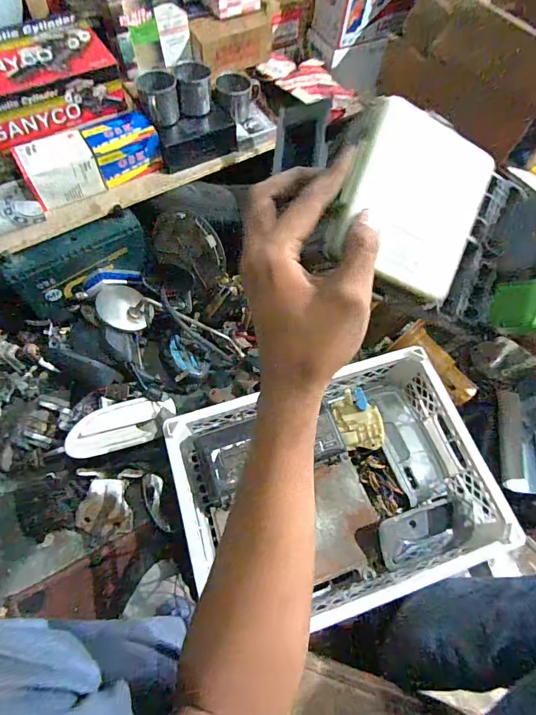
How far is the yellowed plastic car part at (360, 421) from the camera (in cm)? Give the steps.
Edge pixels: (348, 389), (373, 450)
True size ≈ 11.4 cm
Size in the image = √((373 - 348)² + (450 - 389)²) = 66 px
Focal length ≈ 390 px
Depth = focal length × true size / size in the image = 390 × 11.4 / 66 = 67.4 cm
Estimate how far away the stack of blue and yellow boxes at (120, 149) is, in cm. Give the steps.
Edge pixels: (95, 159), (158, 134)
True size ≈ 11.8 cm
Size in the image = √((158 - 95)² + (159 - 134)²) = 68 px
Depth = focal length × true size / size in the image = 390 × 11.8 / 68 = 67.7 cm
